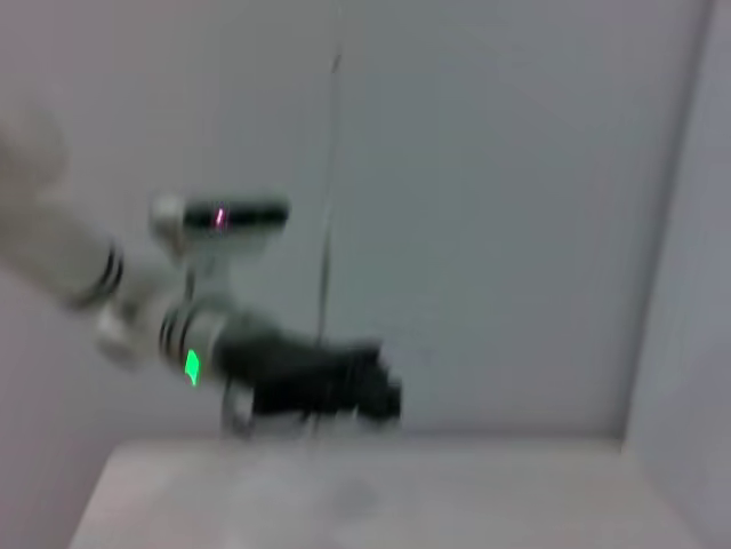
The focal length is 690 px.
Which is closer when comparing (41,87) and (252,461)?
(41,87)

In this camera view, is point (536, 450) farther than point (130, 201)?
Yes

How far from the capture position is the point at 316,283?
72.9 cm

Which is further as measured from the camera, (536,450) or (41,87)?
(536,450)

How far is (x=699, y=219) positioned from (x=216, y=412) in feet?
1.771

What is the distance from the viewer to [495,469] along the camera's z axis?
75.8 cm

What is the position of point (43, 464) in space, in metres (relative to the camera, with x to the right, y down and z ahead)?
(-0.359, 0.206, 0.763)

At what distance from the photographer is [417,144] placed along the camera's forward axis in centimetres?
69.2

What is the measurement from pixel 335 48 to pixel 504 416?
0.451 meters

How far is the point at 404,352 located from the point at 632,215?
286mm

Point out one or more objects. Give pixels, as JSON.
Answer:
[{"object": "pink light", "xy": [219, 216]}]

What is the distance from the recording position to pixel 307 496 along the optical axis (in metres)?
0.689

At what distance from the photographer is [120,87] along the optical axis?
64.3 centimetres

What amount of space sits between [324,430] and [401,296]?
0.598 feet

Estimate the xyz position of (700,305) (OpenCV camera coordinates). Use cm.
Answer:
(31.8, 2.9, 67.7)

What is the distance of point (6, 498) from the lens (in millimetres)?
770

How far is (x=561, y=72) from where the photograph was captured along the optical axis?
68.4cm

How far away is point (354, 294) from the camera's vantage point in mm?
738
